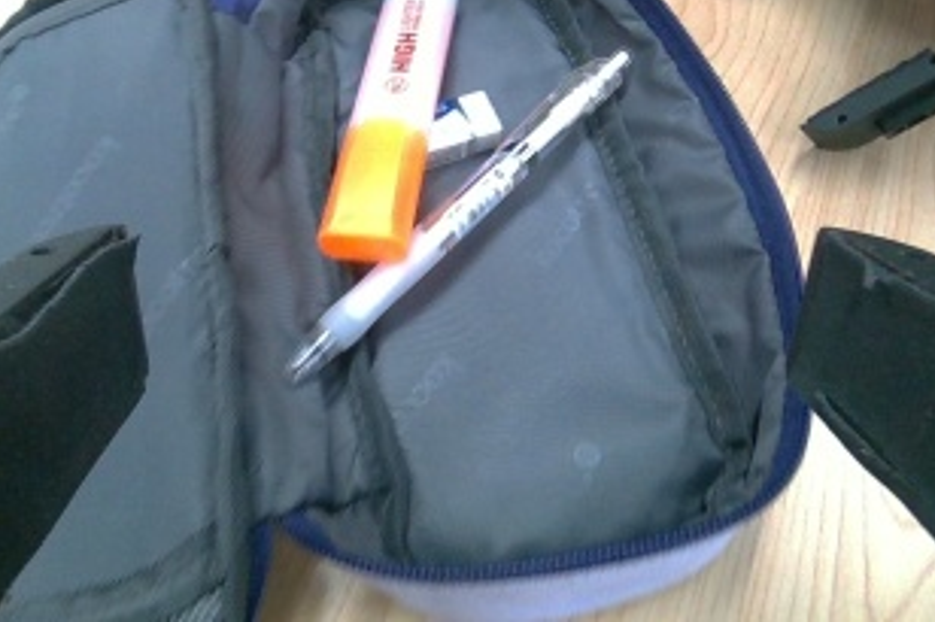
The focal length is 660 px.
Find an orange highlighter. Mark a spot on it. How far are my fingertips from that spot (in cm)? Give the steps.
Where the fingertips would meet: pixel (483, 270), depth ≈ 11.2 cm
Orange highlighter: pixel (390, 122), depth ≈ 19.3 cm
Ahead = object depth - fingertip depth = 19.3 - 11.2 = 8.1 cm
Right of the fingertips ≈ -2.0 cm
Down from the fingertips ≈ -4.2 cm
Total distance = √(ahead² + right² + down²) = √(8.1² + (-2.0)² + (-4.2)²) = 9.3 cm
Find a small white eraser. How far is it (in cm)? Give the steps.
Pixel: (469, 125)
Edge pixels: (450, 110), (470, 155)
Size in the image = √((470 - 450)² + (155 - 110)²) = 49 px
Real size ≈ 1.6 cm
Distance = focal length × real size / size in the image = 660 × 1.6 / 49 = 21.6 cm
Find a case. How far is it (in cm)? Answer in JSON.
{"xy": [541, 411], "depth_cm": 17.9}
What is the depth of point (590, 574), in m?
0.139
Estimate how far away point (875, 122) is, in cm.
20.4
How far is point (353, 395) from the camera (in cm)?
18.3
